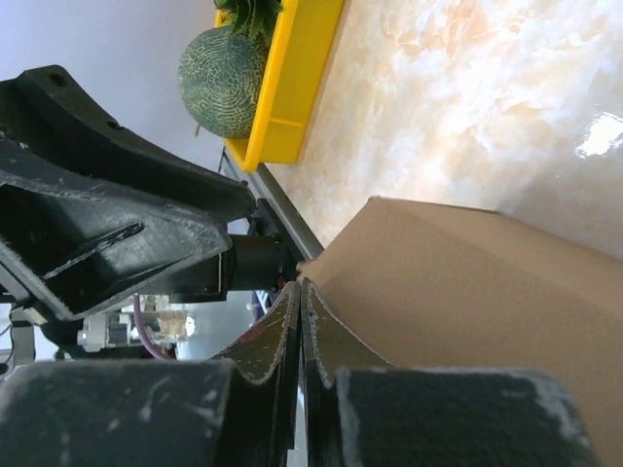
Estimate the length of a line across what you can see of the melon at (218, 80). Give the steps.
Actual size ≈ 10.5 cm
Endpoints: (208, 130), (230, 26)
Size in the image = √((230 − 208)² + (130 − 26)²) = 106 px
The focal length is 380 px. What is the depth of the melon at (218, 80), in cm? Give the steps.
Depth = focal length × actual size / size in the image = 380 × 10.5 / 106 = 37.6 cm
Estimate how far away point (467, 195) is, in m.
0.23
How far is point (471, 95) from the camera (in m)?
0.23
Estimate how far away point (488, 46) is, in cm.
22.4
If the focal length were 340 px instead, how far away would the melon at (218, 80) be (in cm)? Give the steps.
Depth = focal length × actual size / size in the image = 340 × 10.5 / 106 = 33.7 cm
